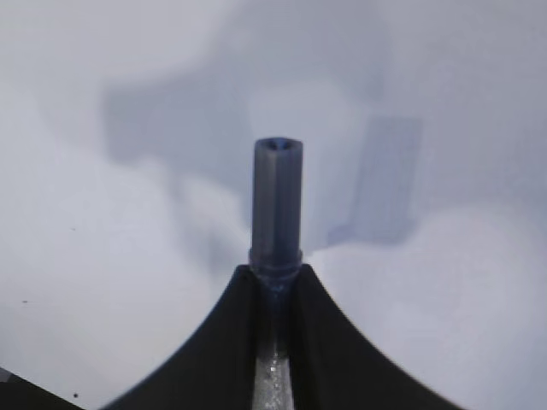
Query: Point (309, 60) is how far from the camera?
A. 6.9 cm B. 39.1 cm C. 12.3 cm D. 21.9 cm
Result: C
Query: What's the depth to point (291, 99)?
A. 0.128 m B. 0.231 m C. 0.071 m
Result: A
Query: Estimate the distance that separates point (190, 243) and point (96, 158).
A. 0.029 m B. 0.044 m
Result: B
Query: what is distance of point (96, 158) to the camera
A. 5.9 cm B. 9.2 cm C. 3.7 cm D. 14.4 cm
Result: D
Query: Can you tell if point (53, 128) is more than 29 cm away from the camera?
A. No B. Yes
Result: A
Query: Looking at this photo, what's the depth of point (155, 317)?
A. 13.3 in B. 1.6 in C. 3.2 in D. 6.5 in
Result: D
